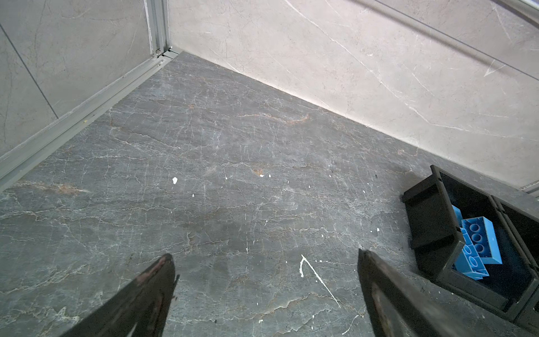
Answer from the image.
How far off is the studded blue lego at pixel (480, 227) from whoever took this picture?
Answer:
305 mm.
Estimate how far the studded blue lego at pixel (480, 227) sits to the left or right of the gripper tips.
Answer:
Right: 344 mm.
Measure the sideways offset of the black container at pixel (431, 248) from the jaws.
Answer:
Right: 248 mm.
The black container at pixel (431, 248): still ahead of the fingertips after they advance 80 mm in the direction they face? Return a boolean.
Answer:
True
